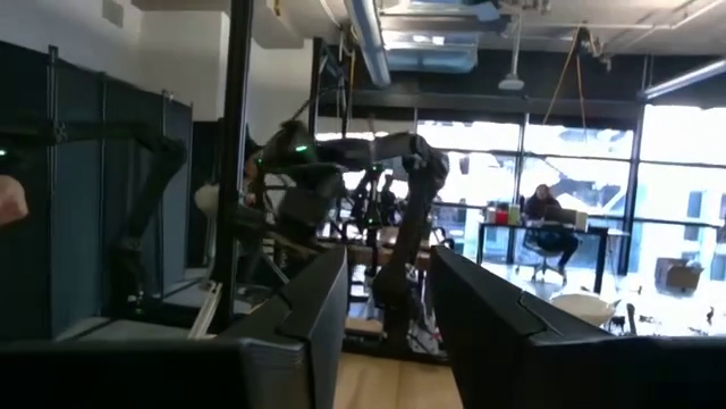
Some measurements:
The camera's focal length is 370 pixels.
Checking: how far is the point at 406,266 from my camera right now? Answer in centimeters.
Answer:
72.0 centimeters.
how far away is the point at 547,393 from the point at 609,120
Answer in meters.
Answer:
4.858 meters.
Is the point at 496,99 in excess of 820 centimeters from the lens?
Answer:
No.
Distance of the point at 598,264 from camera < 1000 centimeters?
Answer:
Yes.
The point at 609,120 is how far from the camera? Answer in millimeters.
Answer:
3993 millimeters.
